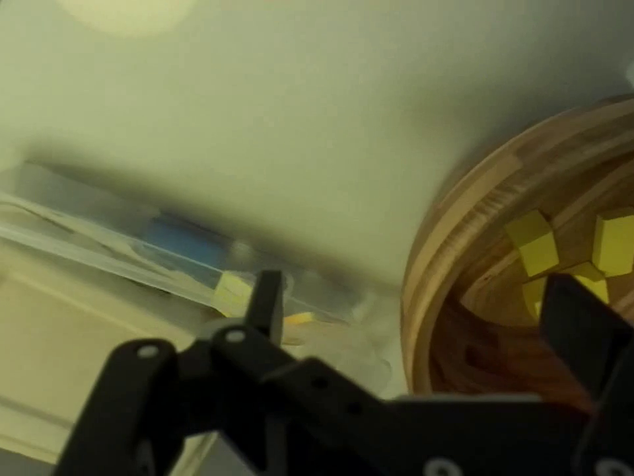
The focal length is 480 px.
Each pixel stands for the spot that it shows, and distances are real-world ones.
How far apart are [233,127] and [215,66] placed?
0.151 ft

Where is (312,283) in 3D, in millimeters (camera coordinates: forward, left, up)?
(425, 4, -40)

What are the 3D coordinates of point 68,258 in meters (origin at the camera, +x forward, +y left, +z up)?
(0.338, 0.173, -0.014)

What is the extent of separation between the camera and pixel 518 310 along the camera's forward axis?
1.468 ft

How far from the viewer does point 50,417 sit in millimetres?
325

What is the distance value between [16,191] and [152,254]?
0.100m

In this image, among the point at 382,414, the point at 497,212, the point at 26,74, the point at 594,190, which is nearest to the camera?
the point at 382,414

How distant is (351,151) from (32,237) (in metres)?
0.230

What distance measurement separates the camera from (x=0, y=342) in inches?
12.49

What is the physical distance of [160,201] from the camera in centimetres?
39.8

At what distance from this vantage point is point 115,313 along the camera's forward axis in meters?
0.346

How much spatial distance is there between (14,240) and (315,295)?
0.221 metres

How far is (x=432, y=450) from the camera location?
0.236 feet

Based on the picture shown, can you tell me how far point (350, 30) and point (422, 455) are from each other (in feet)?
1.033

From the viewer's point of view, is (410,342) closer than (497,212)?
No

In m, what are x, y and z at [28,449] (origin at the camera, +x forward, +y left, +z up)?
(0.326, 0.193, -0.142)

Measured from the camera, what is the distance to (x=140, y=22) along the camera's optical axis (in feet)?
1.068

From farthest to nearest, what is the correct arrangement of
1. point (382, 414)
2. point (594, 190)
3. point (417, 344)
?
point (594, 190), point (417, 344), point (382, 414)

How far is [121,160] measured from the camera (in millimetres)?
377

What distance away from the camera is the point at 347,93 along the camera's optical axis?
357mm

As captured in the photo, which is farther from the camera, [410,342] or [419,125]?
[419,125]

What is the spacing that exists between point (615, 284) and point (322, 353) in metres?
0.271
